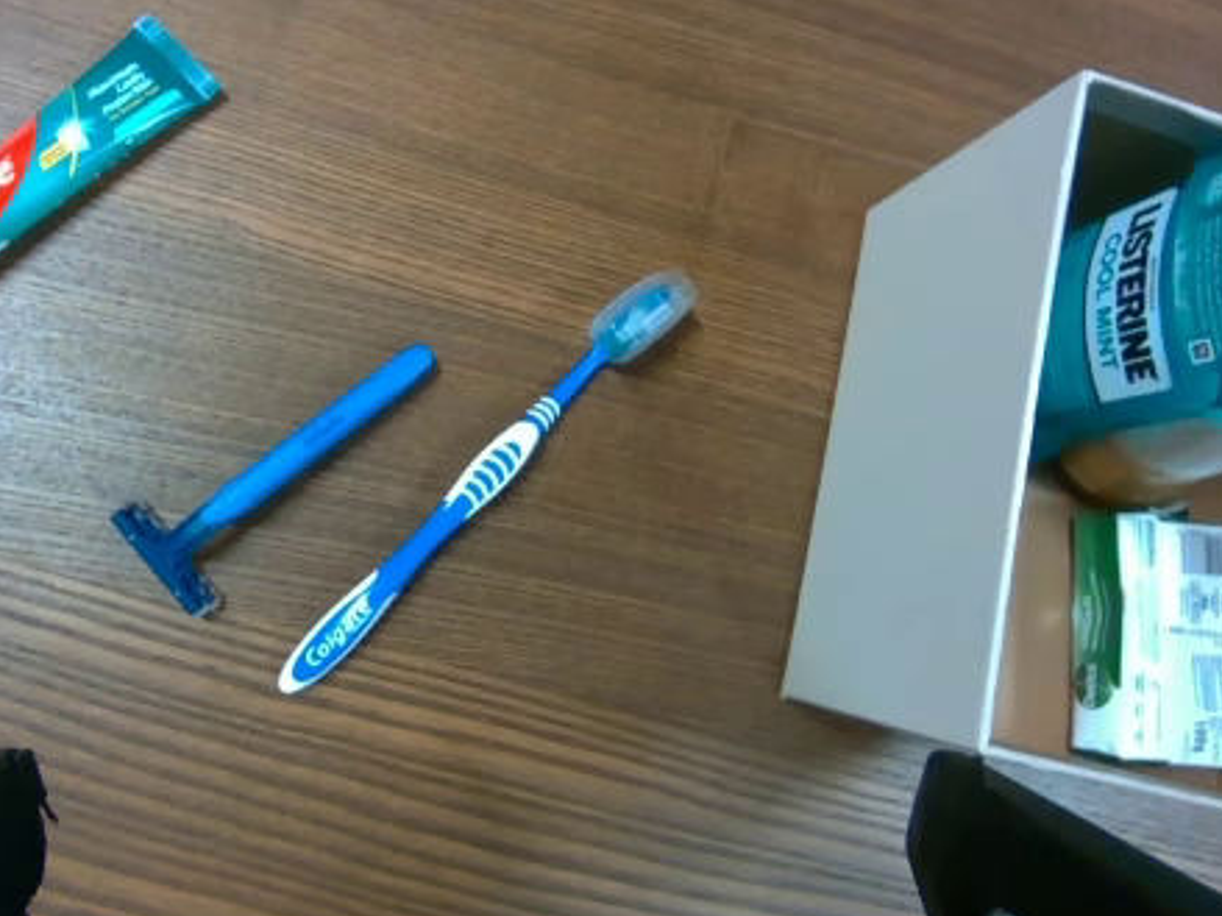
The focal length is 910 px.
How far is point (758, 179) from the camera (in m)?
0.335
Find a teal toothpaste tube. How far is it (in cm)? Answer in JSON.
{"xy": [151, 84], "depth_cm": 29.3}
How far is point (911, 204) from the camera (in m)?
0.309
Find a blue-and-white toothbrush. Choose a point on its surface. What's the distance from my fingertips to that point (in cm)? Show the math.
Where the fingertips would meet: at (473, 796), depth: about 9.5 cm
Blue-and-white toothbrush: at (652, 307), depth: about 30.1 cm
Ahead = object depth - fingertip depth = 30.1 - 9.5 = 20.6 cm
Right of the fingertips: about 5.8 cm
Down from the fingertips: about -9.0 cm
Straight-line distance = sqrt(ahead^2 + right^2 + down^2) = sqrt(20.6^2 + 5.8^2 + (-9.0)^2) = 23.2 cm
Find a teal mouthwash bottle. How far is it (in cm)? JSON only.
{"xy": [1215, 282], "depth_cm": 20.8}
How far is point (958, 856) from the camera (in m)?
0.086
